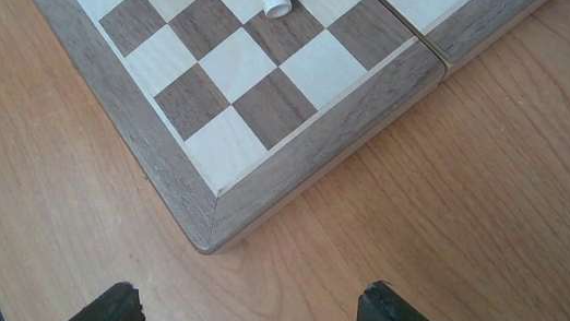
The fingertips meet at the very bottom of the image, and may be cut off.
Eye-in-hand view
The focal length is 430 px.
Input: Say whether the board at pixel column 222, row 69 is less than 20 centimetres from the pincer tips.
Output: Yep
